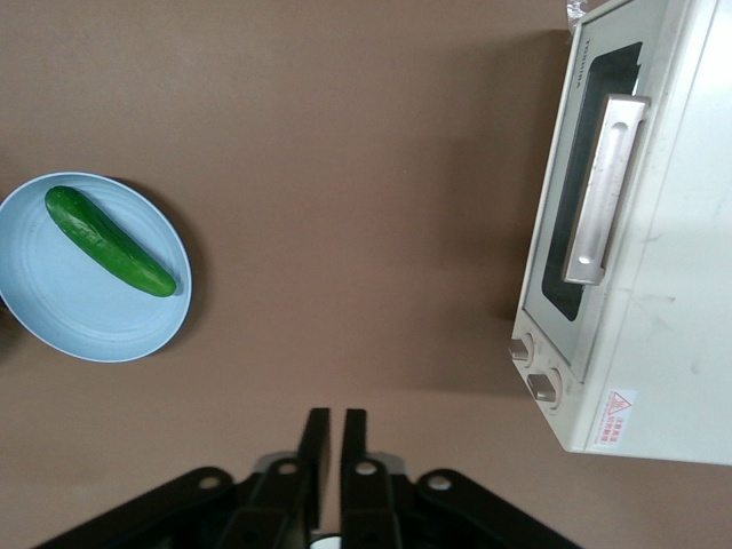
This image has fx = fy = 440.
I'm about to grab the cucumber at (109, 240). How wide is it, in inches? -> 1.7in.
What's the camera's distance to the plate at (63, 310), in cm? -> 52.4cm.
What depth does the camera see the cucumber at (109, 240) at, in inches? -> 18.5in.
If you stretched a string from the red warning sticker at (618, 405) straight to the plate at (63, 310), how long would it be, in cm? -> 59.4cm.
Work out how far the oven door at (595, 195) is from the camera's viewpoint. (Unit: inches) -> 12.2in.
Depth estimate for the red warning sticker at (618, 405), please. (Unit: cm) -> 34.3cm.
